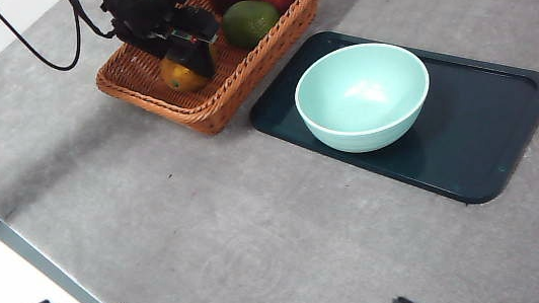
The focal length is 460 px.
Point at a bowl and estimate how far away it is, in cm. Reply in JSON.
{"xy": [361, 93], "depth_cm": 48.6}
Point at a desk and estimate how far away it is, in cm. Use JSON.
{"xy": [225, 235], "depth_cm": 45.7}
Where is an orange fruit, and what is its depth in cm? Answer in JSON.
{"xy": [179, 74], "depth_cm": 53.7}
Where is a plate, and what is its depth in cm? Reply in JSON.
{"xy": [488, 134], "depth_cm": 42.8}
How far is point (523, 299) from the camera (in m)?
0.346
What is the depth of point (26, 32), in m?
0.812
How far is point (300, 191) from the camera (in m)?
0.461
